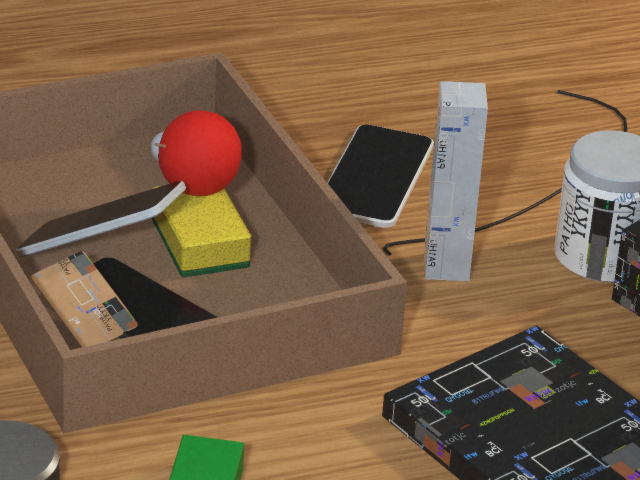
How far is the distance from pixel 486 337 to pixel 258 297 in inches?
7.87

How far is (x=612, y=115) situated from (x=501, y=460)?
0.59 meters

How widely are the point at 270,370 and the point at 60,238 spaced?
0.759 feet

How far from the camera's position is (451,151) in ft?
6.88

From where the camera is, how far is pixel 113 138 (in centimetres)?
232.4

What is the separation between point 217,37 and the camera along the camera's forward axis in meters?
2.51

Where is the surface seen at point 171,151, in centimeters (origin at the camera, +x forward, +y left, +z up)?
(215.6, 13.0, 7.7)

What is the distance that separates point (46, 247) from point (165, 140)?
14.3cm

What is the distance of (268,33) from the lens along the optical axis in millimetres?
2519

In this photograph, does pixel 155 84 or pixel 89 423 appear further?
pixel 155 84

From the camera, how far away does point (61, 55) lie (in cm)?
246.0

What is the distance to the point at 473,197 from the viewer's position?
2123mm

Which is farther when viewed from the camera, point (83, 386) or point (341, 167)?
point (341, 167)

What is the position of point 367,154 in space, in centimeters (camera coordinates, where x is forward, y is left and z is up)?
(232.2, -4.5, 8.1)

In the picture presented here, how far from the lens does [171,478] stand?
1.89 meters

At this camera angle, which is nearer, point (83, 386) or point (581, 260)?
point (83, 386)

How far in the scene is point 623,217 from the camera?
84.14 inches
